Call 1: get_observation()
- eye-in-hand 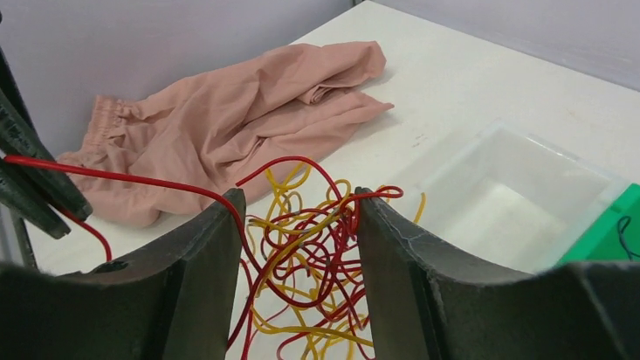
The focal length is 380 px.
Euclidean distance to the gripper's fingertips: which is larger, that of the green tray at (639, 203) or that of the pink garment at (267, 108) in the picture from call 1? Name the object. The pink garment
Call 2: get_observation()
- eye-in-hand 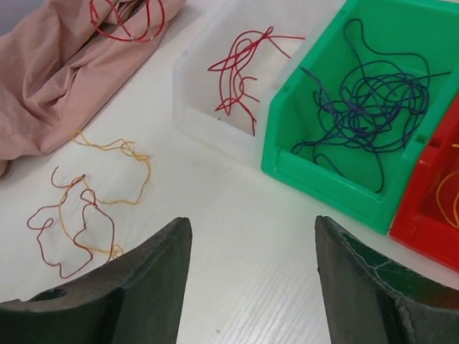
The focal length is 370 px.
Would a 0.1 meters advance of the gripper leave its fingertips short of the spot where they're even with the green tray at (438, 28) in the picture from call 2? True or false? True
